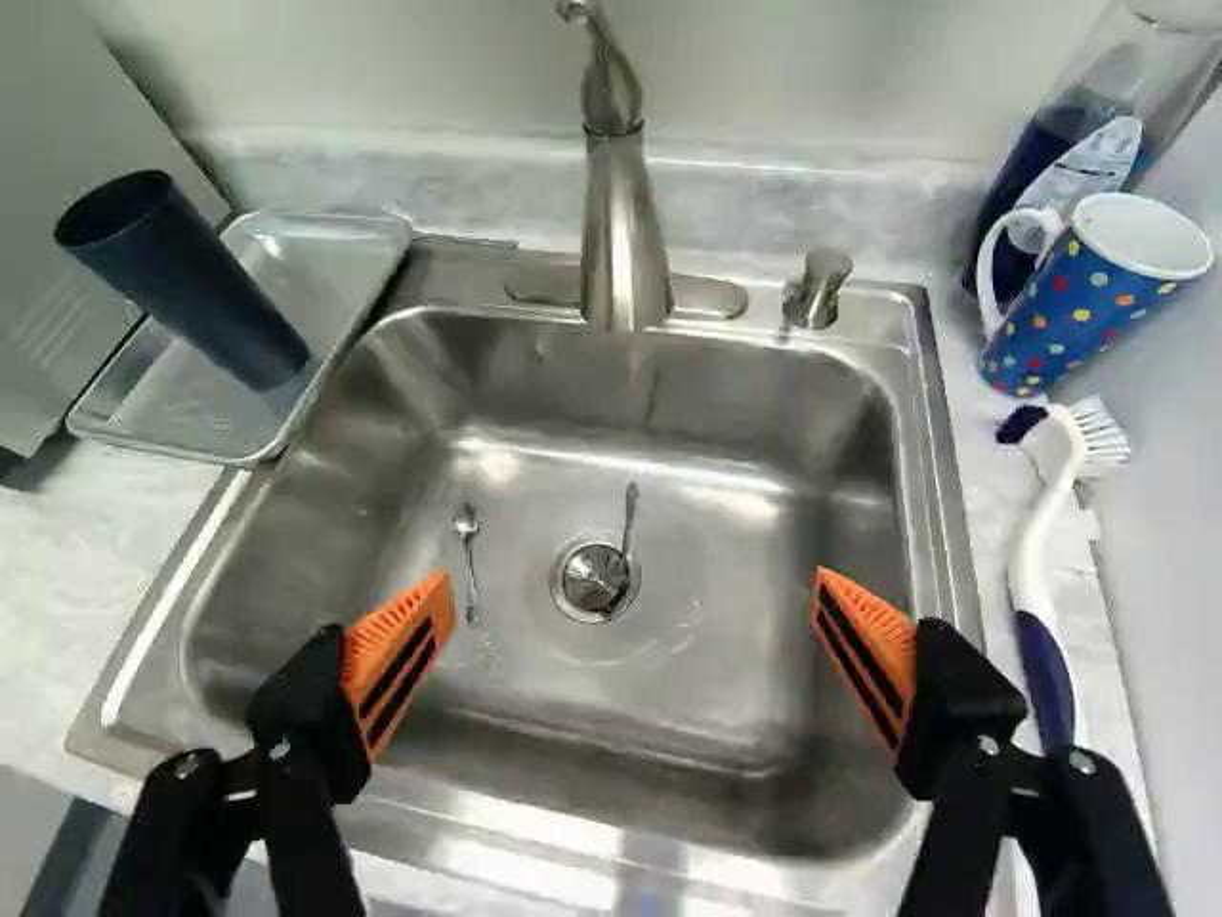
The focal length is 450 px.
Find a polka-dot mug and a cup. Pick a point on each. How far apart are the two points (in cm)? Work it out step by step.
Polka-dot mug: at (1110, 268), depth ≈ 27.4 cm
Cup: at (134, 230), depth ≈ 29.3 cm
Gap in the image plane ≈ 63.6 cm
Depth gap = 29.3 - 27.4 = 1.9 cm
Total distance = √(gap in the image plane² + depth gap²) = √(63.6² + 1.9²) = 63.6 cm
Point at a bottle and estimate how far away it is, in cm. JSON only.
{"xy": [1117, 106], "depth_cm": 28.0}
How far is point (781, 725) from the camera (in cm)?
44.4
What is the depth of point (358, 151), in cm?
47.8
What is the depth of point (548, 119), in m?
0.44
